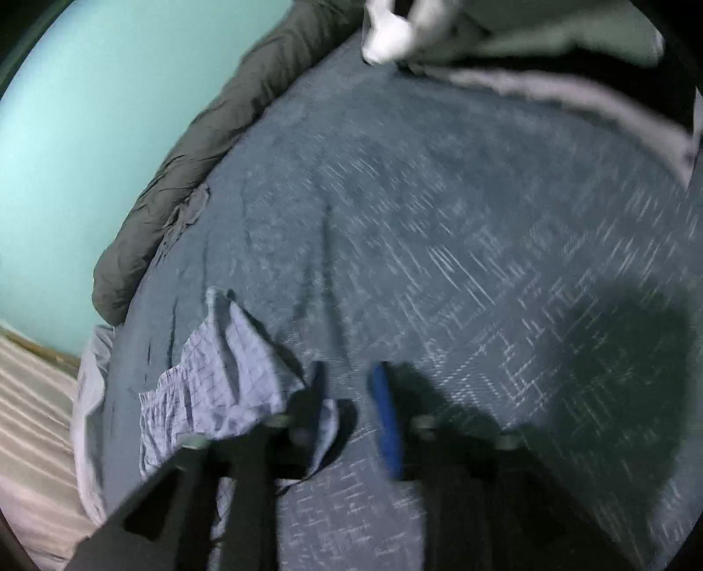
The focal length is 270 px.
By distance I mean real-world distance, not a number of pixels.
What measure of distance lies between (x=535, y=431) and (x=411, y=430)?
0.184 ft

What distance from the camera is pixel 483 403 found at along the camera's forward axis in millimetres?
100

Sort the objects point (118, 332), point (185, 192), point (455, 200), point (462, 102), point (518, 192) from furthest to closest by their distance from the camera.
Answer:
point (118, 332) > point (185, 192) > point (462, 102) > point (455, 200) > point (518, 192)

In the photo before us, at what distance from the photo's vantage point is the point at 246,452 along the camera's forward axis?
0.226 ft

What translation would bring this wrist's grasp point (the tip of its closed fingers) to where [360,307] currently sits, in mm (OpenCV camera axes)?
(4, -34, 39)

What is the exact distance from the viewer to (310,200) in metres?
0.261

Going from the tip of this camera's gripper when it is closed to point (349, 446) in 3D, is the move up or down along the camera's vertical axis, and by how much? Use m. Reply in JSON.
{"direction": "down", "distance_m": 0.040}

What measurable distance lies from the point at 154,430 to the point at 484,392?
1.514ft

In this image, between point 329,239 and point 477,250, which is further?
point 329,239

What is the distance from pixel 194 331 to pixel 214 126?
0.748m

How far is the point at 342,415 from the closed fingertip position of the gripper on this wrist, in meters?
0.031

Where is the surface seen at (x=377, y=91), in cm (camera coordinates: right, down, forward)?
(3.3, -28.6, 28.6)

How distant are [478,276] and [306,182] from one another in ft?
0.766

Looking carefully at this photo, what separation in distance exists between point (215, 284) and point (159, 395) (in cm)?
19.5

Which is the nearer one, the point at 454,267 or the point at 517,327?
the point at 517,327

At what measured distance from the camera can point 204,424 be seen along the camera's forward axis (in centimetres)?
22.1

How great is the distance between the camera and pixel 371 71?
1.095ft

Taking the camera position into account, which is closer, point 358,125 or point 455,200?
point 455,200

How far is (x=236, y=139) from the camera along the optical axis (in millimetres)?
695

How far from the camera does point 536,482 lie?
0.047 m

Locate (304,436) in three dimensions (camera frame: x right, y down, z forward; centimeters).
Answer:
(-1.6, 4.4, 8.1)

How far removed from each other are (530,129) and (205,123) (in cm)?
95.6

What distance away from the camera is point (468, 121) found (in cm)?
16.6

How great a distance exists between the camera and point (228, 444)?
0.237ft

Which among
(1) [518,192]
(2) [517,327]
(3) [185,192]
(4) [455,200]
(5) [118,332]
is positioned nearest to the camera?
(2) [517,327]

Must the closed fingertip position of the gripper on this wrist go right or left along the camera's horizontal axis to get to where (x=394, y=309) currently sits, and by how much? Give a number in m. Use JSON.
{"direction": "right", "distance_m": 0.022}

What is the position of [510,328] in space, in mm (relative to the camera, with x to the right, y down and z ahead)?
(69, 11, 104)
